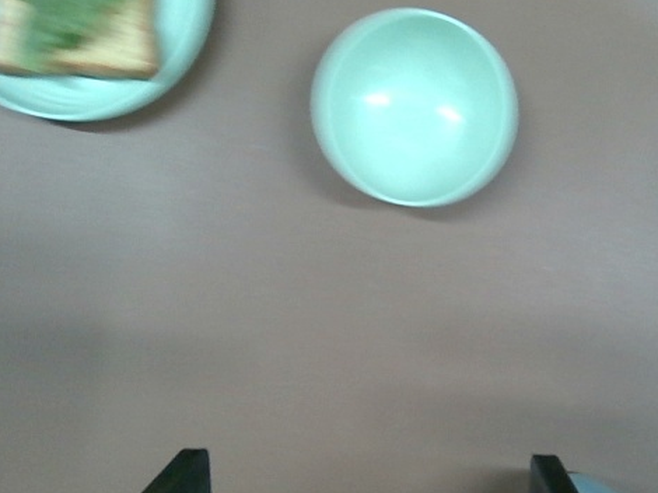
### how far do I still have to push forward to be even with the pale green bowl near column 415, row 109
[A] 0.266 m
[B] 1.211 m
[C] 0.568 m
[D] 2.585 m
[A] 0.266 m

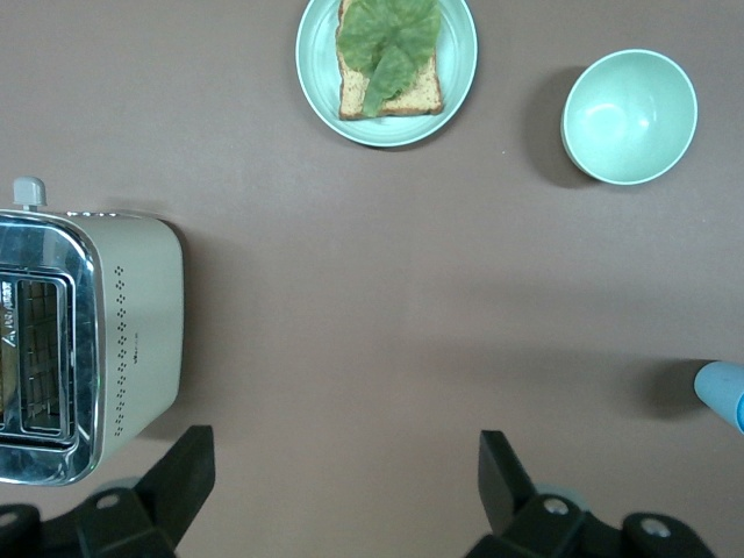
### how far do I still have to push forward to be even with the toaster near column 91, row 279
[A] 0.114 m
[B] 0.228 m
[B] 0.228 m

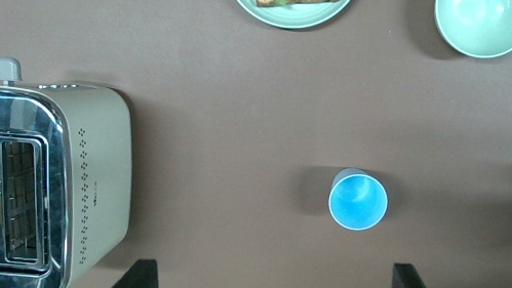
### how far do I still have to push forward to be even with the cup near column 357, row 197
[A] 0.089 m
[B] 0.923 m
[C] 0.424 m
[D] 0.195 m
[C] 0.424 m

